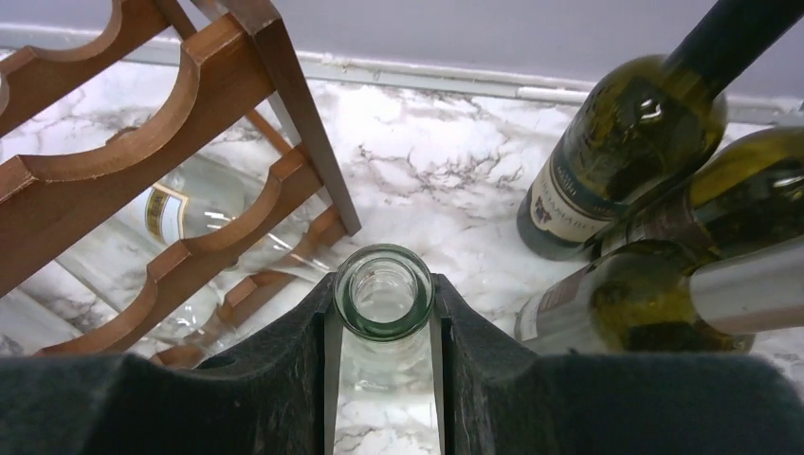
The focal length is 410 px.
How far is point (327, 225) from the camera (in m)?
0.366
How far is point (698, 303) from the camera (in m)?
0.161
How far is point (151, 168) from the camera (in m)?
0.170
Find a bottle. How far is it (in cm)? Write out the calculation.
Location: (643, 133)
Edges: (624, 64), (695, 170)
Apparent size = √((695 - 624)² + (170 - 64)²) = 128 px
Actual size ≈ 7.0 cm
Distance = focal length × actual size / apparent size = 410 × 7.0 / 128 = 22.4 cm
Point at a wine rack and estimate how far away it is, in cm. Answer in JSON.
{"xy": [63, 190], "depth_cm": 15.1}
